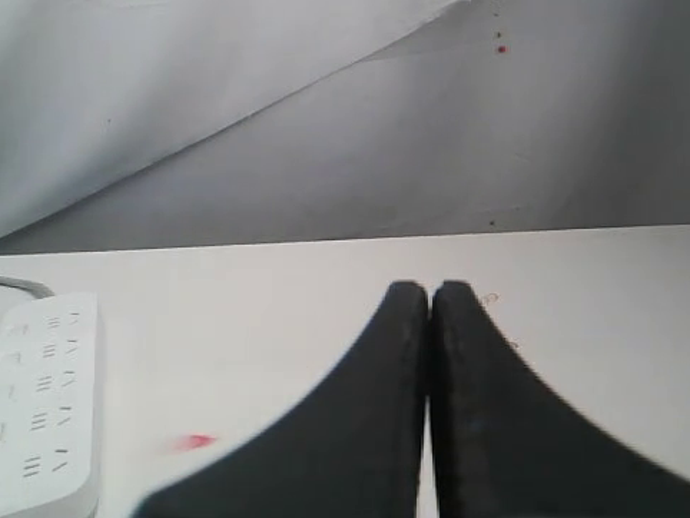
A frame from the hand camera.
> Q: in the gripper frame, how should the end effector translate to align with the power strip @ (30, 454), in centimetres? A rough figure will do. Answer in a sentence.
The end effector points straight at the power strip @ (30, 454) after shifting 22 centimetres left and 22 centimetres down.
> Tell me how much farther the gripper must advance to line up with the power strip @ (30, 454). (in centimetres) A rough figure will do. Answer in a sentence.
To be level with the power strip @ (30, 454), the gripper must still advance 23 centimetres.
